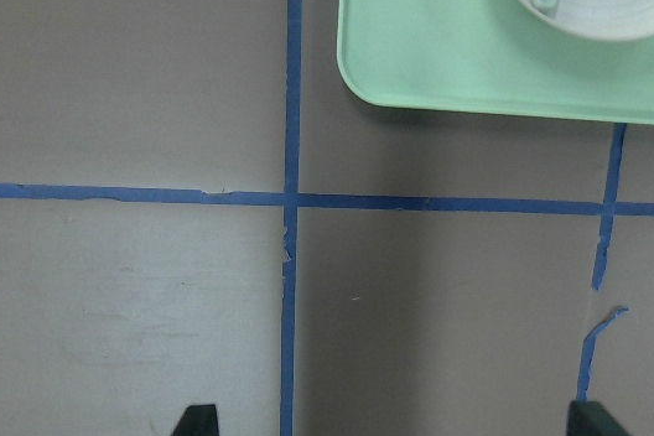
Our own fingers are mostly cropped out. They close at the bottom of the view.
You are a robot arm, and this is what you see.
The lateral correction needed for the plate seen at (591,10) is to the right.
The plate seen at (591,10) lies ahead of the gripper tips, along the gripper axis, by 27.7 centimeters.
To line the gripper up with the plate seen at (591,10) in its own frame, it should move 14.7 centimeters to the right and 16.8 centimeters up.
